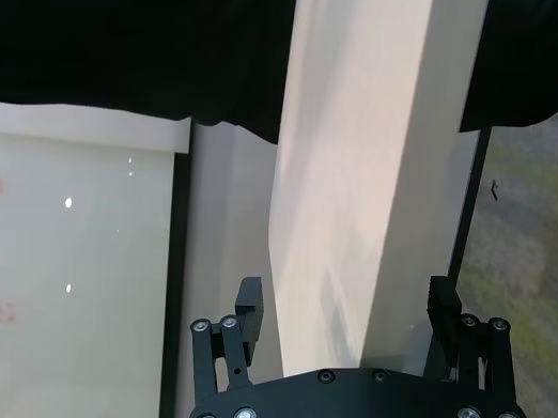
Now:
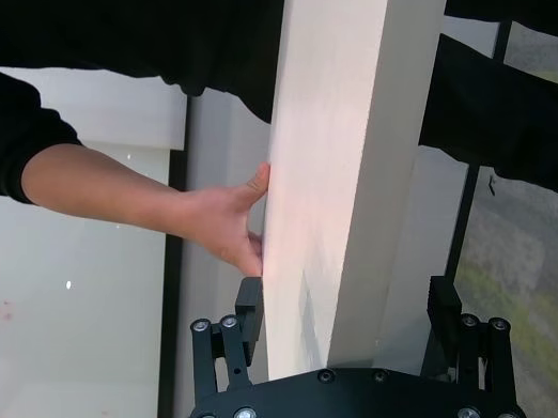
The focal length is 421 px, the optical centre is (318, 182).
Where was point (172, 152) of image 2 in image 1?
[177, 155]
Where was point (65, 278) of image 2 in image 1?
[66, 280]
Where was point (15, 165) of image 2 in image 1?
moved
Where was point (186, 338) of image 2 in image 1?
[187, 339]
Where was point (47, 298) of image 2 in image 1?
[49, 301]
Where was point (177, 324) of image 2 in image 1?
[179, 327]
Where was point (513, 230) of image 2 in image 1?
[515, 234]
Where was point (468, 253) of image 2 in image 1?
[470, 258]
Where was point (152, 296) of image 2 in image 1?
[154, 299]
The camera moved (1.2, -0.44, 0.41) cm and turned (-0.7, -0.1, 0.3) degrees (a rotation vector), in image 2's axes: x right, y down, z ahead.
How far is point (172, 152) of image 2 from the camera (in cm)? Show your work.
Match in image 1: (177, 155)
Lens distortion: small
Corrected for the turn = (177, 155) rotated by (0.7, 0.1, -0.3) degrees = (178, 151)
Disparity in x = 178 − 172 = 6 px, too small to triangulate
Estimated depth ≈ 132.9 cm
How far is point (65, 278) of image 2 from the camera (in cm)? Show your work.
Match in image 1: (66, 280)
Lens distortion: small
Corrected for the turn = (66, 280) rotated by (0.7, 0.1, -0.3) degrees = (68, 276)
Disparity in x = 68 − 65 = 3 px, too small to triangulate
Estimated depth ≈ 138.5 cm
